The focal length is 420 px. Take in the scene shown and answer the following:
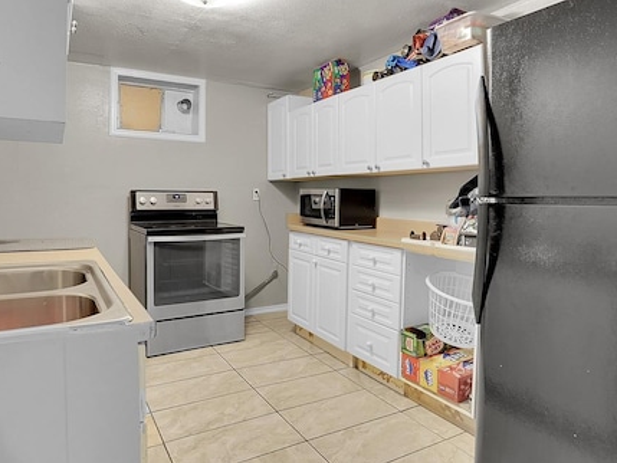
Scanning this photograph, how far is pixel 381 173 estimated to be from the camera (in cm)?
292

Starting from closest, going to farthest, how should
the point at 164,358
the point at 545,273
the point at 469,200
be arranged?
the point at 545,273 < the point at 469,200 < the point at 164,358

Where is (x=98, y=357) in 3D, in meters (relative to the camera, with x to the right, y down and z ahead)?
(-0.44, 0.26, 0.86)

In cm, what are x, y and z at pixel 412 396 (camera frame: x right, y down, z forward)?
(60, 96, 255)

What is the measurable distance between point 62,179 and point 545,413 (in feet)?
11.5

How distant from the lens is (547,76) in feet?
3.48

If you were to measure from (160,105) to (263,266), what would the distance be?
1834 millimetres

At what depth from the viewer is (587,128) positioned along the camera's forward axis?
3.25 ft

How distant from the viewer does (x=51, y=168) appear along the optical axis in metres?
3.22

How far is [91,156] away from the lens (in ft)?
11.0

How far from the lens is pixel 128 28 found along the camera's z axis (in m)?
2.61

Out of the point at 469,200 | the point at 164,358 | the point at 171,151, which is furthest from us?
the point at 171,151

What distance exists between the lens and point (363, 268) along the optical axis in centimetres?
280

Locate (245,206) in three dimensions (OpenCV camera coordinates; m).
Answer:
(-0.64, -0.25, 4.11)

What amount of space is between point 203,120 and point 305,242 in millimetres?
1540

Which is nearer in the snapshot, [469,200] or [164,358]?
[469,200]

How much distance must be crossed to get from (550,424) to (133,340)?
1019mm

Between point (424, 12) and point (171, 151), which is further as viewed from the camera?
point (171, 151)

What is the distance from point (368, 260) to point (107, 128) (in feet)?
7.99

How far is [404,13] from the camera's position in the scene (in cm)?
248

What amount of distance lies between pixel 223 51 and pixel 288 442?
2.63 meters

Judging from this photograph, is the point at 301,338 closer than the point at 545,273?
No

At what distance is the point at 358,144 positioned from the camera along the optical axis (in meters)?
3.00
